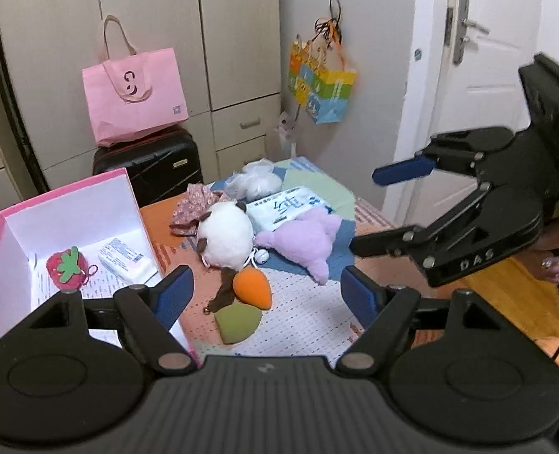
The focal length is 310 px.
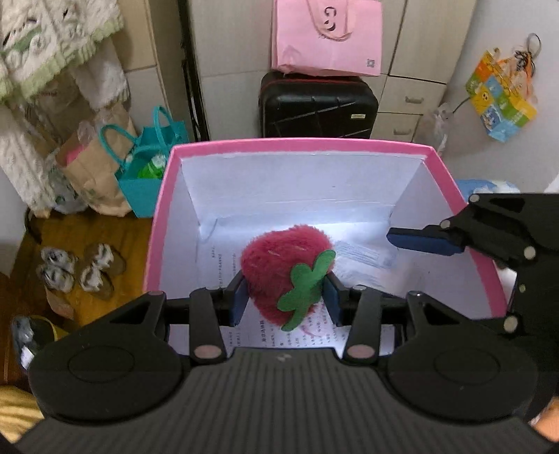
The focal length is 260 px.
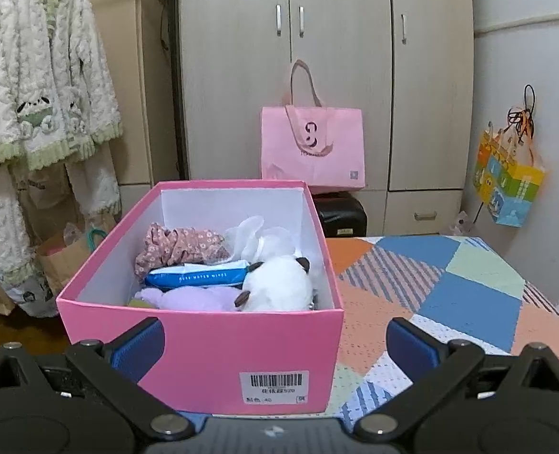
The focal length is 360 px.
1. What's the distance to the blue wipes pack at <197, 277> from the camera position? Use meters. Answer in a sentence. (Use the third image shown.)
The blue wipes pack at <197, 277> appears at a camera distance of 0.369 metres.
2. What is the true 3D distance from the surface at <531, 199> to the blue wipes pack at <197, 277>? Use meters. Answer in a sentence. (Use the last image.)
The distance separating the surface at <531, 199> and the blue wipes pack at <197, 277> is roughly 0.960 metres.
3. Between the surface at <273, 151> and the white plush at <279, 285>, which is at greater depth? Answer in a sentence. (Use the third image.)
Comparing how far the surface at <273, 151> and the white plush at <279, 285> are from the camera, the farther is the surface at <273, 151>.
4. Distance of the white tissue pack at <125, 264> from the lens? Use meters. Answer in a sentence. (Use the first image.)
As far as I can tell, the white tissue pack at <125, 264> is 0.367 metres from the camera.
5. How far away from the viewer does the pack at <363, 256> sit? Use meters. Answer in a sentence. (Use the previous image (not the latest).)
The distance from the camera to the pack at <363, 256> is 0.242 metres.
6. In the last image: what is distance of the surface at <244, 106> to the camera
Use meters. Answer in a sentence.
From the lens, the surface at <244, 106> is about 1.111 metres away.
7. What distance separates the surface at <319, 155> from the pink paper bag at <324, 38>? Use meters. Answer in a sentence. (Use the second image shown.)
The estimated distance from the pink paper bag at <324, 38> to the surface at <319, 155> is 0.627 metres.
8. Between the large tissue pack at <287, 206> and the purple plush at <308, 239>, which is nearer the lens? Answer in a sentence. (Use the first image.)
From the camera's viewpoint, the closer of the purple plush at <308, 239> and the large tissue pack at <287, 206> is the purple plush.
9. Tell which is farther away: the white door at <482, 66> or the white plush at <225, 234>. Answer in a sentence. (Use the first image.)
Between the white door at <482, 66> and the white plush at <225, 234>, the object deeper in the scene is the white door.
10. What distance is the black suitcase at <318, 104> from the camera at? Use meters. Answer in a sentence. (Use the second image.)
Along the camera's viewing axis, the black suitcase at <318, 104> is 0.691 metres out.
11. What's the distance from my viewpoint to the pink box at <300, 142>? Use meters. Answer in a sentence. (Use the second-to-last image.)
Relative to the camera, the pink box at <300, 142> sits at a depth of 0.181 metres.
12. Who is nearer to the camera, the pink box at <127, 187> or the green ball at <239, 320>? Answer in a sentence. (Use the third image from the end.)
When the pink box at <127, 187> and the green ball at <239, 320> are compared by distance to the camera, the closer is the green ball.
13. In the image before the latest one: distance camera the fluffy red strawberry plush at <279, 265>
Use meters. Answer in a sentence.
In camera coordinates, the fluffy red strawberry plush at <279, 265> has a depth of 0.142 metres.
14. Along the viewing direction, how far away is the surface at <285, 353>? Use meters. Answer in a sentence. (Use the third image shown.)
The surface at <285, 353> has a depth from the camera of 0.230 metres.
